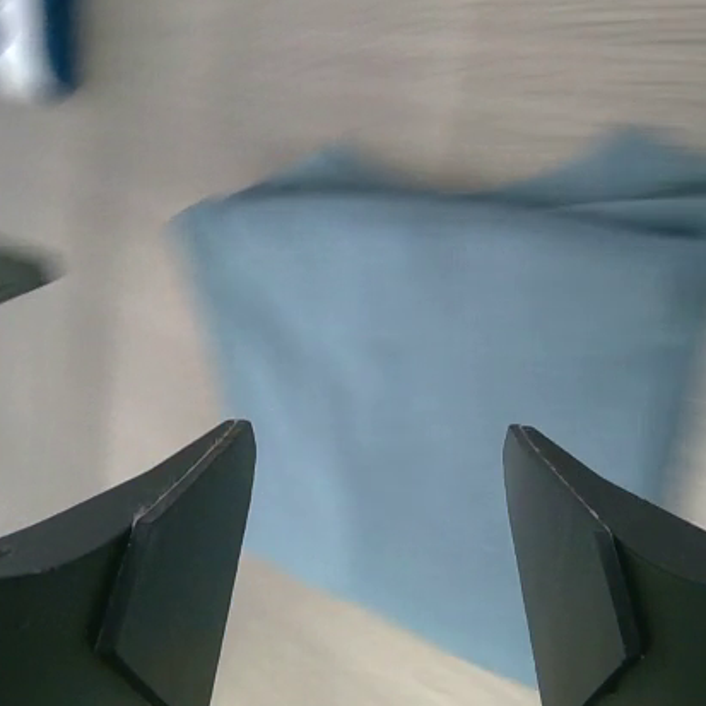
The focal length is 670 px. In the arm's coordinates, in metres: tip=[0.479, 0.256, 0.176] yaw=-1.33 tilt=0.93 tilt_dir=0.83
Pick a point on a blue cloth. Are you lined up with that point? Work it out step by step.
Blue cloth: at (394, 320)
Going straight down, the gripper lands at: (603, 360)
Gap right in the image ≈ -0.096 m
Gap up in the image ≈ 0.010 m
Image right, in the arm's axes = (cos(yaw), sin(yaw)) = (cos(-1.33), sin(-1.33)) = (0.238, -0.971)
Image up, in the arm's axes = (-sin(yaw), cos(yaw)) = (0.971, 0.238)
Move = gap right · image right + gap up · image up = -0.096 · (0.238, -0.971) + 0.010 · (0.971, 0.238) = (-0.013, 0.096) m
Target = tip + move = (0.479, 0.256) + (-0.013, 0.096) = (0.466, 0.352) m
Length of the move = √((-0.013)² + 0.096²) = 0.097 m
Lined up (within 0.02 m)? 0.097 ≥ 0.02, so no
